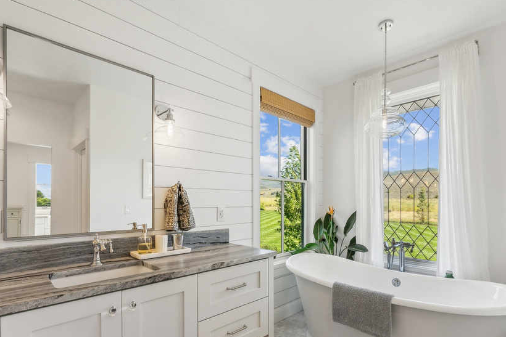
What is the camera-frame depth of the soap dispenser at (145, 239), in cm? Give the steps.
Edge pixels: (144, 223), (144, 254)
True size parallel to the image plane ≈ 19.4 cm
Size in pixels = 254 - 223 = 31 px
Focal length ≈ 280 px
Distance from the camera = focal length · true size / size in pixels = 280 · 19.4 / 31 = 175.2 cm
